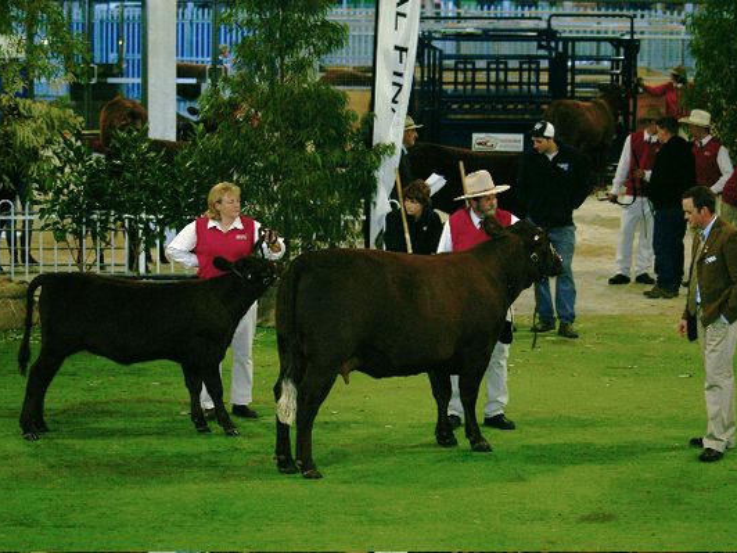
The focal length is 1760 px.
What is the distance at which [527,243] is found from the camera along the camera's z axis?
11.5 metres

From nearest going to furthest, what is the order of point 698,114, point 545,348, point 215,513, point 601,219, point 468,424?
point 215,513
point 468,424
point 545,348
point 698,114
point 601,219

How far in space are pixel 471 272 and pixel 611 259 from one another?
34.6ft

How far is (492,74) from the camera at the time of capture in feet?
107

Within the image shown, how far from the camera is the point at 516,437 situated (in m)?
11.7

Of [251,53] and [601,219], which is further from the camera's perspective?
[601,219]

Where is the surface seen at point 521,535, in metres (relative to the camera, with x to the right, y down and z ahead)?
(0.78, 1.32, 8.95)

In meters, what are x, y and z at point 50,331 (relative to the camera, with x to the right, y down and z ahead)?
(-2.08, 0.36, 11.55)

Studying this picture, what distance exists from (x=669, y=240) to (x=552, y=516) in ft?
30.1

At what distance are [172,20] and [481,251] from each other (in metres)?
8.66

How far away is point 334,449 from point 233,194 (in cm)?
194

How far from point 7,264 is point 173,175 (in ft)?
11.7

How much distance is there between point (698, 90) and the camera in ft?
64.0

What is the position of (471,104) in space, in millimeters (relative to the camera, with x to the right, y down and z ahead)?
(1520, -2530, 25969)

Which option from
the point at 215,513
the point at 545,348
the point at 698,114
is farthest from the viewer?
the point at 698,114

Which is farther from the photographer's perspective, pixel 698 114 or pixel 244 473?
pixel 698 114

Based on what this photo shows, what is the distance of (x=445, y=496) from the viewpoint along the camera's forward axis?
32.3 ft

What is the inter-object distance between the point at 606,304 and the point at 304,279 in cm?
831

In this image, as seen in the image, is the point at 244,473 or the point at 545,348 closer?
the point at 244,473

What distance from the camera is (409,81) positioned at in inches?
636

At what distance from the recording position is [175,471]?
1050 centimetres

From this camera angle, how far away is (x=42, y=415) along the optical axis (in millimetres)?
11742

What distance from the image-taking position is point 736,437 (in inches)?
457
